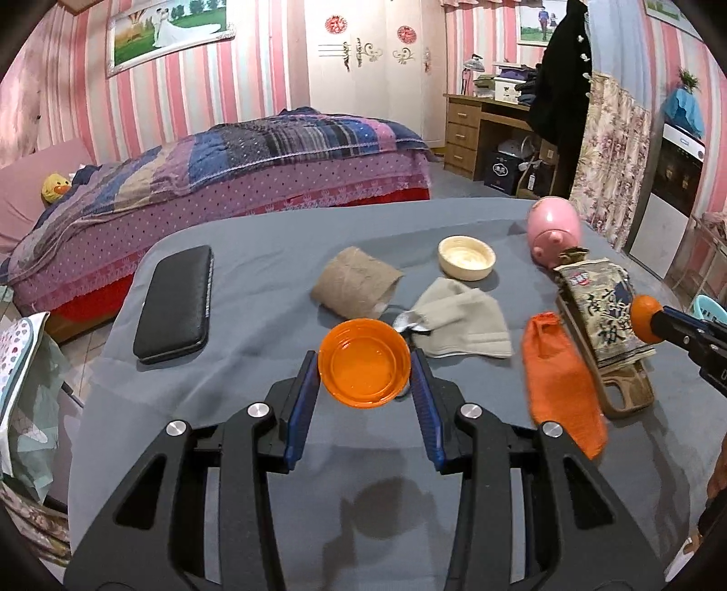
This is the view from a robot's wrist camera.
how far away is the cream bowl at [466, 257] from the camera in this shot
I need it in inches. Roughly is fine. Spell it out. Eleven inches.
Tell me the distance from the viewpoint to the grey table at [273, 255]. I need it in inches. Roughly is fine. Spell it out. Twelve inches.
What's the z-distance of the shallow orange plastic lid at [364, 380] from the camera, in inches? Roughly is fine. Spell it out. Five inches.
Depth estimate for the cardboard roll at [355, 287], please. I need it in inches. Roughly is fine. Spell it out. Nine inches.
In this picture, how far from the camera is the beige cloth at [464, 323], in inches? Roughly is fine. Spell it out. Eight inches.
The grey table at [273, 255] is how far from the cream bowl at [466, 257], in inches? Roughly is fine. Spell it out. Eight inches.
Which object lies further away from the lens, the pink piggy bank at [552, 232] or the spot at pixel [543, 496]? The pink piggy bank at [552, 232].
What's farther from the viewpoint: the spot at pixel [187, 141] or the black case at [175, 305]? The spot at pixel [187, 141].
